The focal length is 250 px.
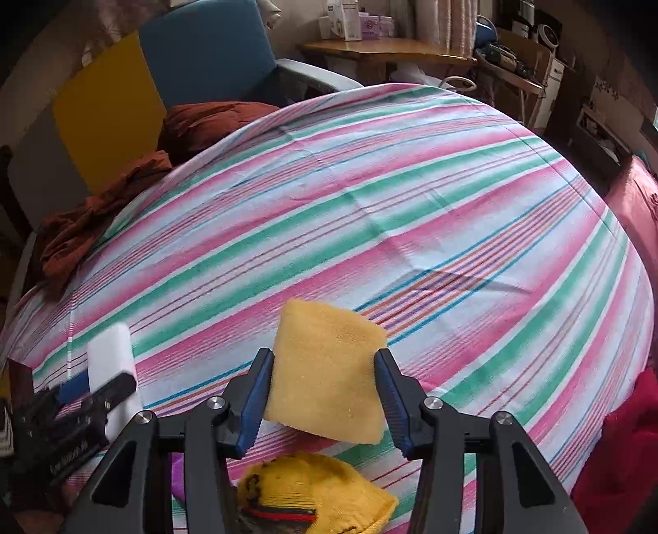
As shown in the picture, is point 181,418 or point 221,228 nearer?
point 181,418

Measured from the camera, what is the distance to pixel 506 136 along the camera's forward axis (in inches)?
10.17

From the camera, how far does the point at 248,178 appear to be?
24.7 cm

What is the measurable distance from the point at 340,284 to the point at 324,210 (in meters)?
0.07

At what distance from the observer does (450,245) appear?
0.596ft

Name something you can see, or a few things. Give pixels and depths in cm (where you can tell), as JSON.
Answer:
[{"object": "red cloth", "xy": [617, 452]}, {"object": "yellow sponge", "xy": [326, 369], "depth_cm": 11.2}, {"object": "yellow knitted hat", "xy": [312, 493], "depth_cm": 8.4}]

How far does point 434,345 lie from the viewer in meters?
0.15

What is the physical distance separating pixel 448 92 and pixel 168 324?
548 millimetres

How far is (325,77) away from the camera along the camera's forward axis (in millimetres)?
425

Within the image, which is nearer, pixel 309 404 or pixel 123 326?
pixel 309 404

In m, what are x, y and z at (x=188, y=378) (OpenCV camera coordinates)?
(-0.098, 0.067, 0.157)

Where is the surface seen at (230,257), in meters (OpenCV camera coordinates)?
(-0.078, -0.025, 0.201)

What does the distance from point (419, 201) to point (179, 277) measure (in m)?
0.22

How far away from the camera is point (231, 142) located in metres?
0.27

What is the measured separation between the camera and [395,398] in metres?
0.08

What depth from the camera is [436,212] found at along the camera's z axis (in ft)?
0.65

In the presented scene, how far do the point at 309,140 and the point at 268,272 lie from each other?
0.607 ft
